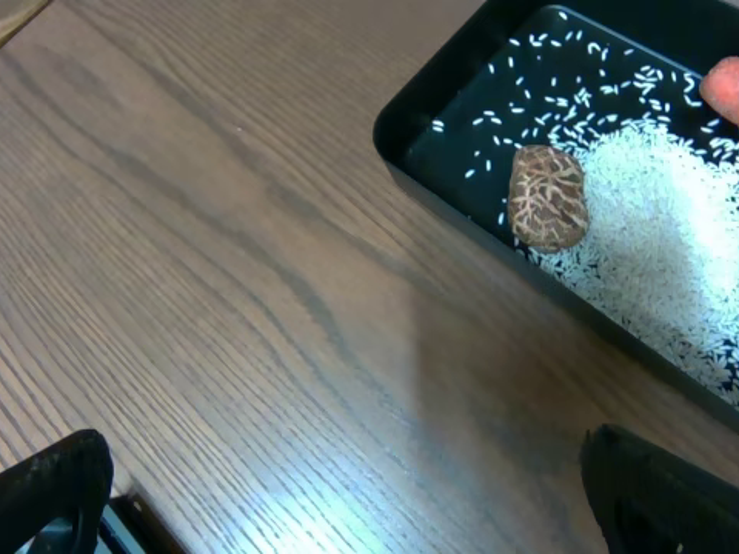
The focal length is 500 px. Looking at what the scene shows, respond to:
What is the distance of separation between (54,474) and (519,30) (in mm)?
352

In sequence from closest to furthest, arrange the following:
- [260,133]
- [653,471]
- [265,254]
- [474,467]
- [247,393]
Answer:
[653,471]
[474,467]
[247,393]
[265,254]
[260,133]

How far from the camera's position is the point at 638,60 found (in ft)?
1.03

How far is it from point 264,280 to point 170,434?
0.10 metres

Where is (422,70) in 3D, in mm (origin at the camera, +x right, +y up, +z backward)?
(30, 118, -285)

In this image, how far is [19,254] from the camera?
336 millimetres

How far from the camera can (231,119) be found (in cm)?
34.6

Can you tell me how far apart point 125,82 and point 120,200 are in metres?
0.10

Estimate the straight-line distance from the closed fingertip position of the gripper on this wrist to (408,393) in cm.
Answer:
18.4

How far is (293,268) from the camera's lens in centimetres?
30.6

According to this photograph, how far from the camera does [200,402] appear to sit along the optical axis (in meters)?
0.29

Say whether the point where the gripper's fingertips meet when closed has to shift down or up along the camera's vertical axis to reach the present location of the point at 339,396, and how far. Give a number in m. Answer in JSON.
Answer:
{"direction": "down", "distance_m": 0.033}

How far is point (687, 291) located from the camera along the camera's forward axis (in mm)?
269

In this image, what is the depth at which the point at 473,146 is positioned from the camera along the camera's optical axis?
0.31m

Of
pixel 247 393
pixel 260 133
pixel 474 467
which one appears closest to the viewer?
pixel 474 467

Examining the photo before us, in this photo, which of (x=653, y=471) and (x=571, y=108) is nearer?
(x=653, y=471)

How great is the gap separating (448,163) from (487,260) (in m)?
0.07

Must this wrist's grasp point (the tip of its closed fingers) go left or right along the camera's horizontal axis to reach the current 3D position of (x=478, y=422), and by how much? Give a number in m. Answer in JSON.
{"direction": "right", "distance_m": 0.062}

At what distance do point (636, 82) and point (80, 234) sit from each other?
14.69 inches

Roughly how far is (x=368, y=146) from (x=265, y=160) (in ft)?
0.23

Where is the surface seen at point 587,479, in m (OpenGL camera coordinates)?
(0.042, -0.039, -0.098)

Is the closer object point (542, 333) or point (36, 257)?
point (542, 333)

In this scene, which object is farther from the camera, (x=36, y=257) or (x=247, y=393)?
(x=36, y=257)

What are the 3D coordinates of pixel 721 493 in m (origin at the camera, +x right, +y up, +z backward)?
(0.047, -0.029, -0.068)

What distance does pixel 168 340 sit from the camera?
0.30 meters

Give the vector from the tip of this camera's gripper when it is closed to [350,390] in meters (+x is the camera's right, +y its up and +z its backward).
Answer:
(-0.006, -0.029, -0.185)

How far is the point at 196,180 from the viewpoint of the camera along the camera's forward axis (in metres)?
0.33
